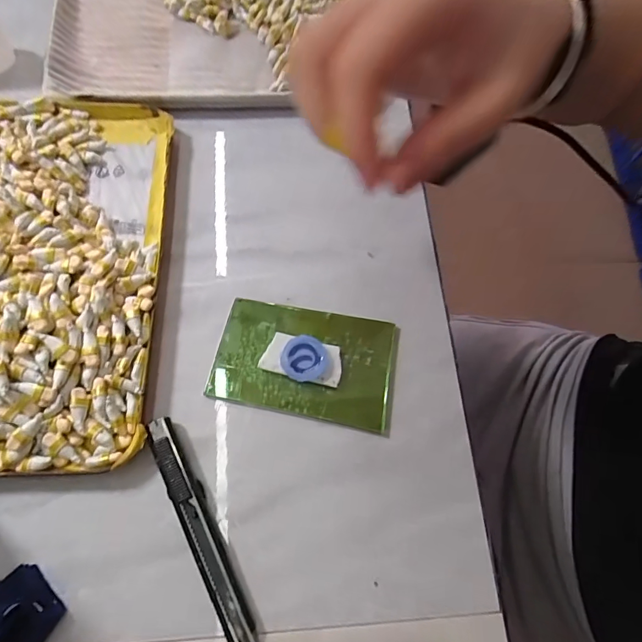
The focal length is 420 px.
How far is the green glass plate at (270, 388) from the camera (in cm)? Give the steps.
Opposite edges: (218, 342), (393, 381)
True span ≈ 10.6 cm
Apparent span = √((393 − 218)² + (381 − 342)²) = 179 px
Distance from the camera = focal length × true span ÷ apparent span = 420 × 10.6 ÷ 179 = 24.9 cm
